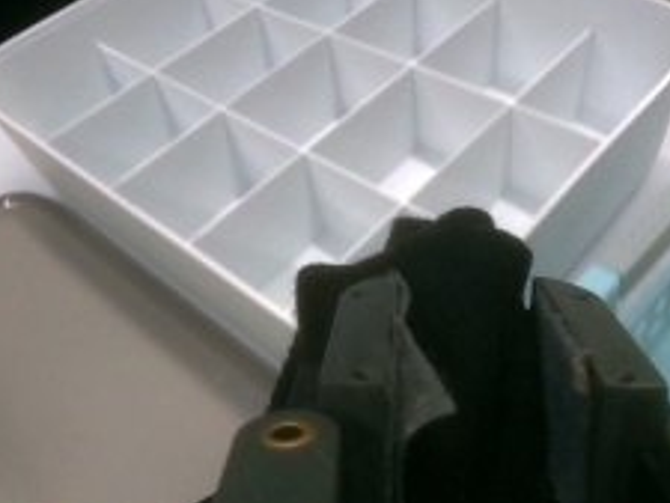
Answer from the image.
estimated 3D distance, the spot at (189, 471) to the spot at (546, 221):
17.9 centimetres
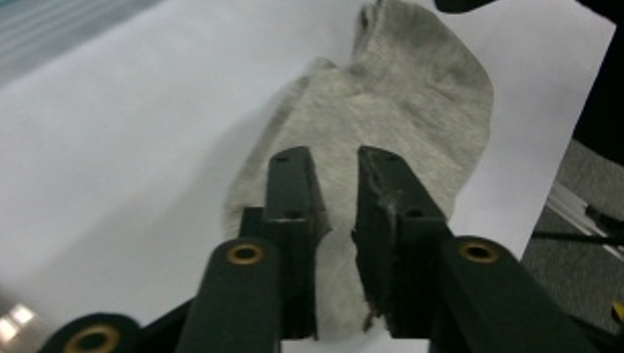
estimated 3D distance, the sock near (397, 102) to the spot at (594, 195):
115.7 centimetres
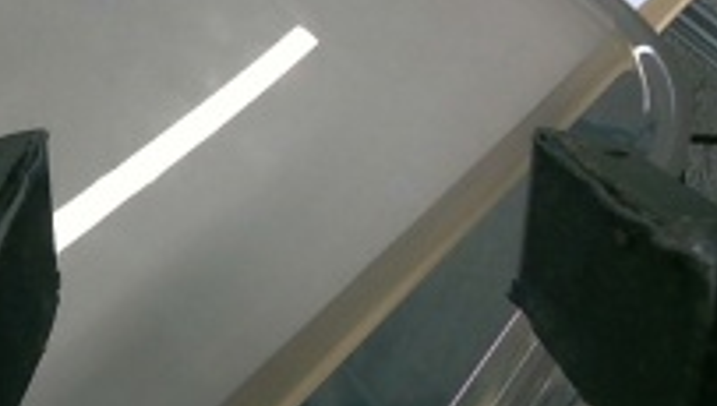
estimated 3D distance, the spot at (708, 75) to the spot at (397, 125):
113.0 centimetres
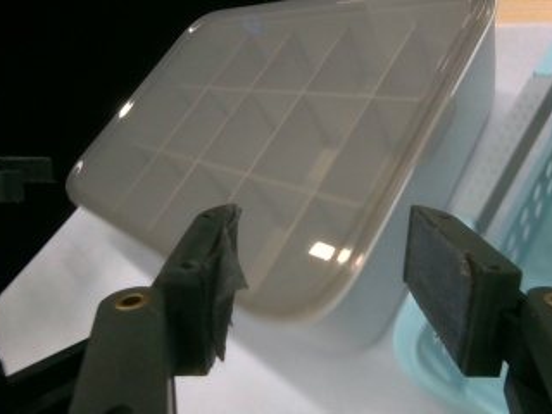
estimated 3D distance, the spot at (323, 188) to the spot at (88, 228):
33.5 centimetres
